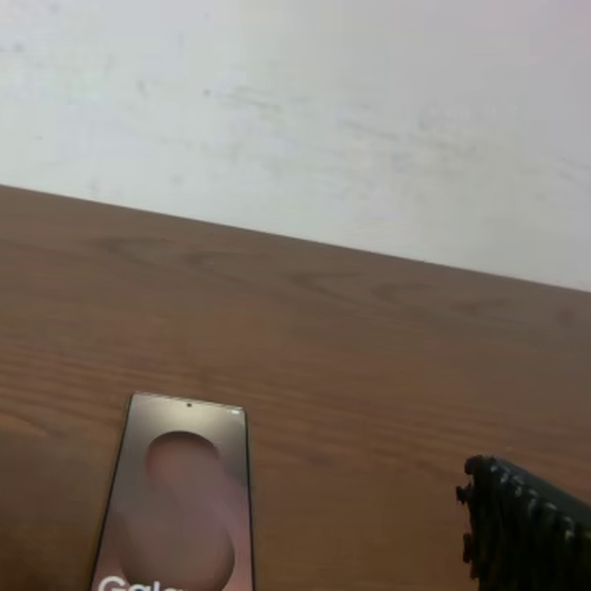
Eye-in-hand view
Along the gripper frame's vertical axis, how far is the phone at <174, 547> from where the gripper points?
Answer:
down 16.0 centimetres
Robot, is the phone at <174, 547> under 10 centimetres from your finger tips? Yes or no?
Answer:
no
